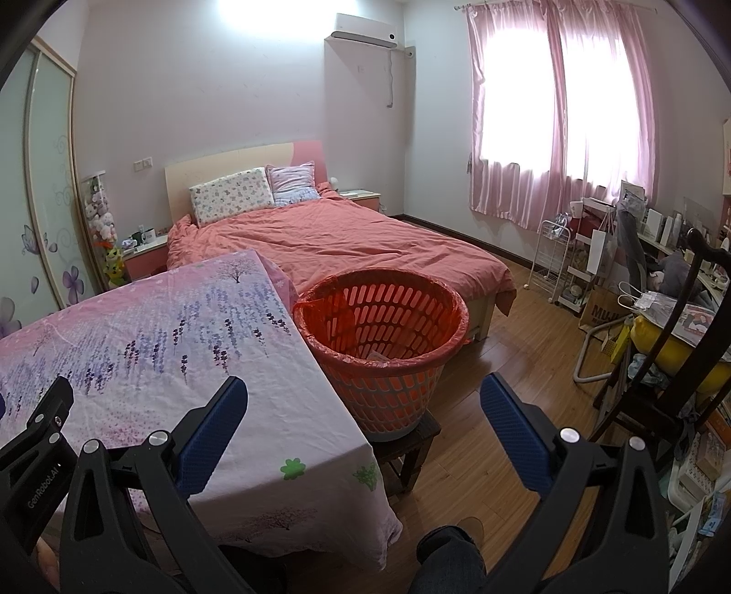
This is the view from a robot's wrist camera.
Operator: i need the depth for the low dark stool at pixel column 407, row 448
Robot: 0.49 meters.
Operator: I need to know which of the spot at pixel column 416, row 225 and the white rack at pixel column 551, row 261 is farther from the camera.
Robot: The spot at pixel column 416, row 225.
Operator: How far away from the viewer does the orange cover at pixel column 347, row 242 sit?
Robot: 1.44 meters.
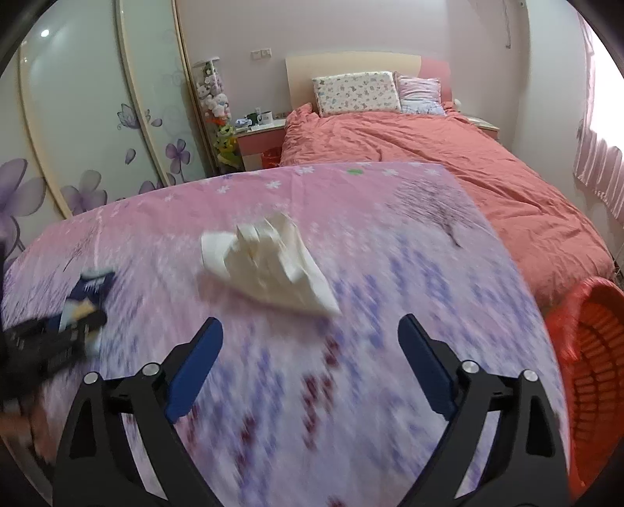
Operator: i need the depth for the tissue at pixel column 273, row 265
Robot: 0.16 meters.
Operator: I need to know which of the orange-red quilt at pixel column 429, row 156 and the spot at pixel column 282, row 109 is farther from the camera.
Robot: The spot at pixel column 282, row 109.
Operator: How far away from the viewer does the spot at pixel column 121, row 163 sit?
Robot: 0.99 meters.
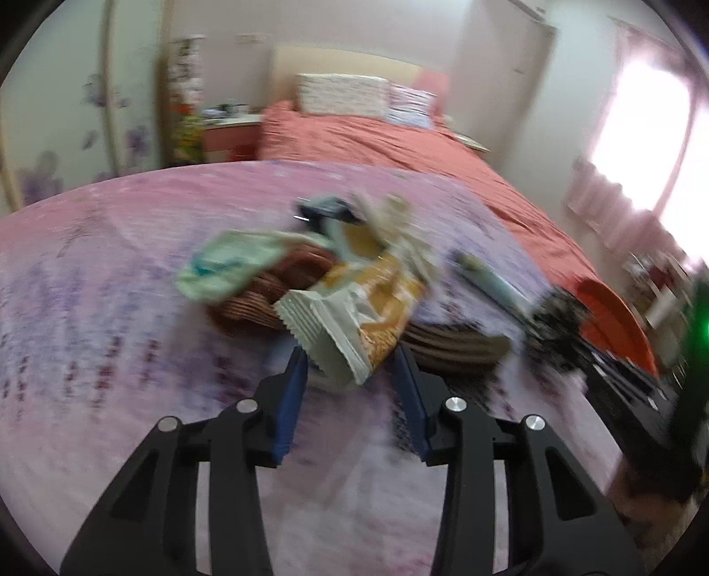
Operator: i need the depth for the spot at pixel column 144, row 308
Robot: 0.18 meters.
Operator: I need to know which of the orange-and-white snack wrapper at pixel column 355, row 319 and the spot at pixel column 237, row 224 is farther from the camera.
Robot: The spot at pixel column 237, row 224.
Operator: How far away from the viewer does the spot at pixel column 143, row 313 sit?
Robot: 0.17 meters.
